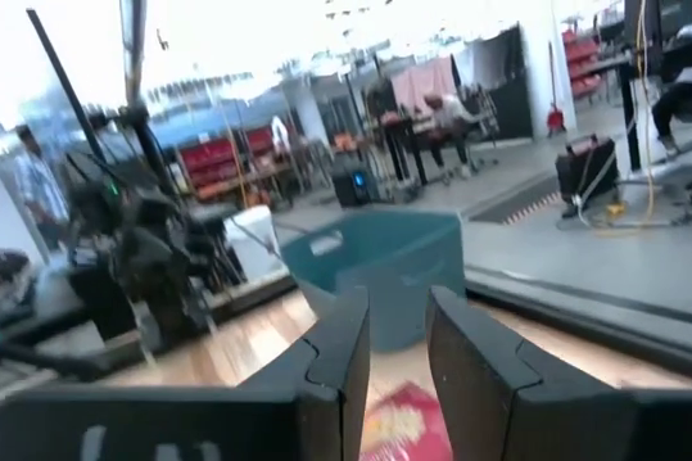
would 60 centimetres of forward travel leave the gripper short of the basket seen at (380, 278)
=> no
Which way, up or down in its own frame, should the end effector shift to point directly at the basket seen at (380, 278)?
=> down
